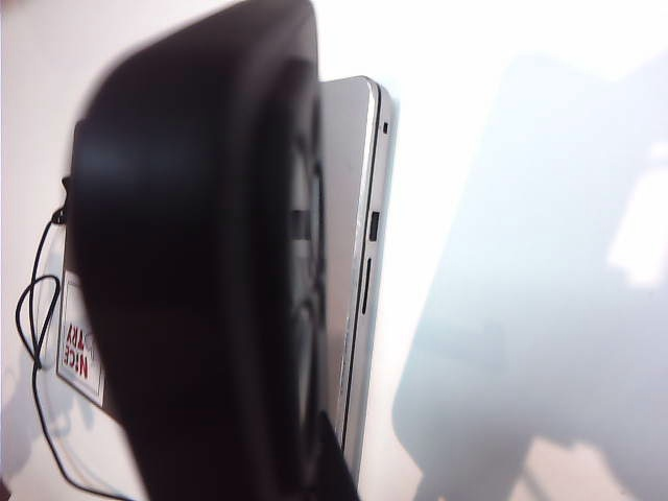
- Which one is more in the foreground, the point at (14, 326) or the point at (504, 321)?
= point at (504, 321)
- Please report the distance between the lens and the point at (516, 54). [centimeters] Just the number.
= 18.1
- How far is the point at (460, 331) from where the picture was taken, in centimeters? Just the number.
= 19.1
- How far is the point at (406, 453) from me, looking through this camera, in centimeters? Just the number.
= 20.6
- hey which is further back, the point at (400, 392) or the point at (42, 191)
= point at (42, 191)
